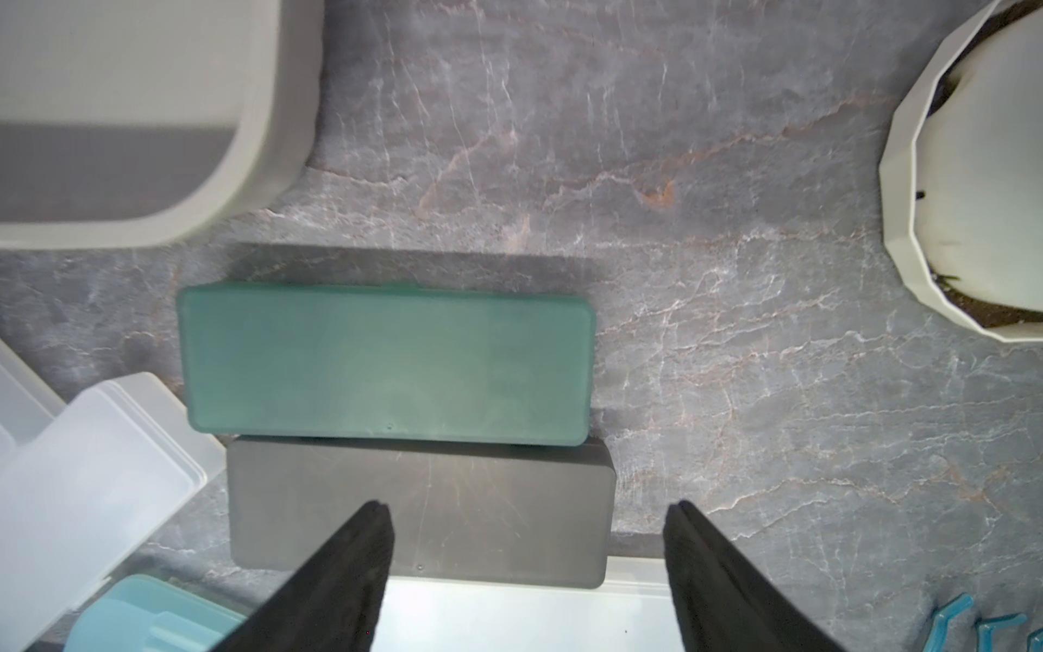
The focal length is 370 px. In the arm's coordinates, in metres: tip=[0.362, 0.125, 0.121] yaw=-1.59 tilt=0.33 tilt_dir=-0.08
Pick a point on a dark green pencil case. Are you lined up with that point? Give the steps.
Dark green pencil case: pixel (390, 367)
Spot straight below the gripper: (520, 409)
Offset right in the image ~ -0.060 m
Offset up in the image ~ 0.019 m
Image right, in the arm's axes = (cos(yaw), sin(yaw)) = (cos(-1.59), sin(-1.59)) = (-0.019, -1.000)
Image up, in the arm's axes = (-sin(yaw), cos(yaw)) = (1.000, -0.019)
Move = offset right * image right + offset up * image up = -0.060 * (-0.019, -1.000) + 0.019 * (1.000, -0.019) = (0.020, 0.060) m
New position = tip + move = (0.362, 0.125) + (0.020, 0.060) = (0.382, 0.185) m
Distance to move = sqrt(0.020**2 + 0.060**2) = 0.063 m
Lined up (within 0.02 m)? 0.063 >= 0.02, so no
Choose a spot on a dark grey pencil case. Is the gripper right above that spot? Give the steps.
Dark grey pencil case: pixel (496, 496)
Spot straight below the gripper: (520, 409)
Offset right in the image ~ -0.011 m
Offset up in the image ~ -0.042 m
Image right, in the arm's axes = (cos(yaw), sin(yaw)) = (cos(-1.59), sin(-1.59)) = (-0.019, -1.000)
Image up, in the arm's axes = (-sin(yaw), cos(yaw)) = (1.000, -0.019)
Move = offset right * image right + offset up * image up = -0.011 * (-0.019, -1.000) + (-0.042) * (1.000, -0.019) = (-0.042, 0.012) m
New position = tip + move = (0.362, 0.125) + (-0.042, 0.012) = (0.320, 0.137) m
Distance to move = sqrt((-0.042)**2 + 0.012**2) = 0.044 m
Lined up (within 0.02 m)? 0.044 >= 0.02, so no
